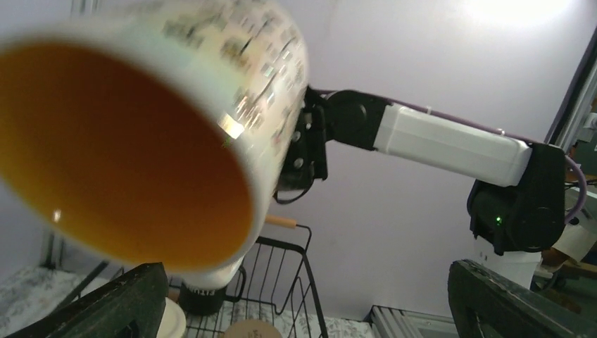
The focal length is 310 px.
In this photo, does point (512, 276) lie less than 60 cm from the point the shot was taken from?
1. No
2. Yes

2.

Check if point (91, 237) is closer to camera than point (353, 323).
1. Yes
2. No

1.

How far back from the lens is point (369, 243)?
1. 72.5 cm
2. 122.9 cm

1.

How far are point (353, 323) and point (122, 284) from each other?
1. 70.0 cm
2. 41.0 cm

1.

Compare the depth of point (434, 201) and point (234, 215). Which is farther?
1. point (234, 215)
2. point (434, 201)

2.

How far away does point (122, 284) sit from the point where this was shot?
1. 7.6 cm
2. 14.9 cm
3. 29.1 cm
4. 56.9 cm

1.

